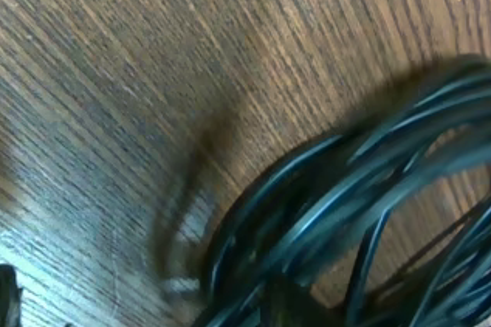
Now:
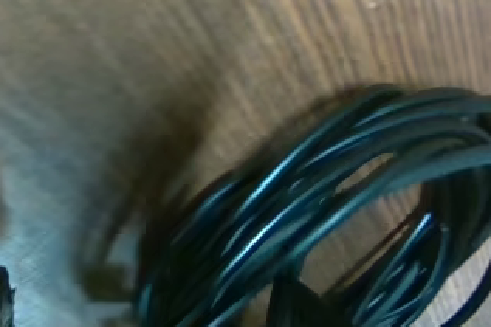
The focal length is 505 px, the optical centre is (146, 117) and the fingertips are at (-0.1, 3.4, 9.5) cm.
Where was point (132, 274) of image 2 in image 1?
[202, 253]
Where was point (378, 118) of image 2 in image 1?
[445, 95]
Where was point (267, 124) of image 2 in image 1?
[348, 111]
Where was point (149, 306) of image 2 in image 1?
[216, 284]
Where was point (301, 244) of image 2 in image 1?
[359, 226]
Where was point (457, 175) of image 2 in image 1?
out of view
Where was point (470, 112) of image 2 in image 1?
out of view
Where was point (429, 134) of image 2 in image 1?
out of view
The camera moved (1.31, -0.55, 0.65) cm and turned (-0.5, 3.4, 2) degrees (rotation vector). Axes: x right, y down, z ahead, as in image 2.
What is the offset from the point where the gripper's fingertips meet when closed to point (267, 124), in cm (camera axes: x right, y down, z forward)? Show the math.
Match in image 1: (348, 111)
Lens distortion: small
With the camera's turn undone = (348, 111) rotated by (0.5, -3.4, -2) degrees = (314, 100)
Disparity in x = 314 - 267 = 47 px
Pixels from centre = 314 - 146 = 168 px
Depth = (focal length · move right - pixels from centre · move ahead) / disparity = (505 · 1.31 - 168 · 0.65) / 47 = (661.55 - 109.2) / 47 = 552.35 / 47 = 11.8 cm
Right of the camera = (x - centre x) · depth / focal length = (267 - 146) · 11.8 / 505 = 2.8 cm
Down from the camera = (y - centre y) · depth / focal length = (124 - 117) · 11.8 / 505 = 0.2 cm
Offset = (right, down, depth) - fingertips = (2.8, 0.2, 11.8) - (-0.1, 3.4, 9.5) = (2.9, -3.2, 2.3) cm
Is that point where the fingertips would close? no
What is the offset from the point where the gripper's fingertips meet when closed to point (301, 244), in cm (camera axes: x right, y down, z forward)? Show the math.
Match in image 1: (359, 226)
Lens distortion: small
With the camera's turn undone = (359, 226) rotated by (0.5, -3.4, -2) degrees = (328, 212)
Disparity in y = 212 - 244 = -32 px
Pixels from centre = 212 - 117 = 95 px
Depth = (focal length · move down - pixels from centre · move ahead) / disparity = (505 · (-0.55) - 95 · 0.65) / (-32) = (-277.75 - 61.75) / (-32) = -339.5 / (-32) = 10.6 cm
Right of the camera = (x - centre x) · depth / focal length = (301 - 146) · 10.6 / 505 = 3.3 cm
Down from the camera = (y - centre y) · depth / focal length = (244 - 117) · 10.6 / 505 = 2.7 cm
Offset = (right, down, depth) - fingertips = (3.3, 2.7, 10.6) - (-0.1, 3.4, 9.5) = (3.4, -0.7, 1.1) cm
Is that point where the fingertips would close? maybe
